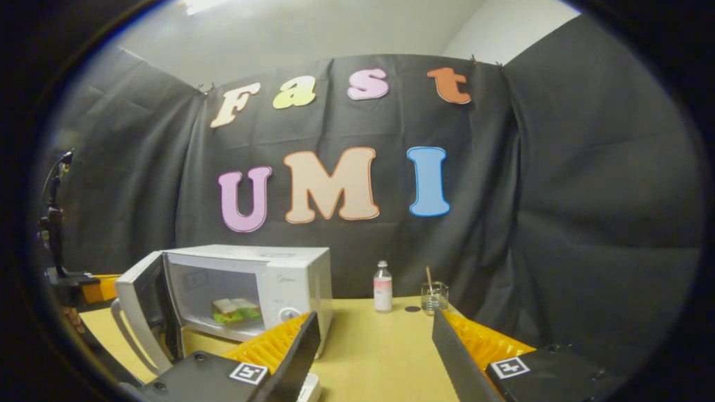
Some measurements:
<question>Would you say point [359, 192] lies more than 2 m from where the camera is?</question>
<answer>no</answer>
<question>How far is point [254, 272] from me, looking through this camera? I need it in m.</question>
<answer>approximately 0.362 m</answer>
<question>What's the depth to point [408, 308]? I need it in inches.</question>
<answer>approximately 26.2 in</answer>
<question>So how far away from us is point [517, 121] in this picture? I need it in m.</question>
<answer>approximately 0.769 m</answer>
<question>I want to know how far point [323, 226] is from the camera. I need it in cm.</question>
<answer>approximately 83.4 cm</answer>
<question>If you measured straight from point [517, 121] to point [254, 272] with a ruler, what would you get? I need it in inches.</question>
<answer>approximately 45.3 in</answer>
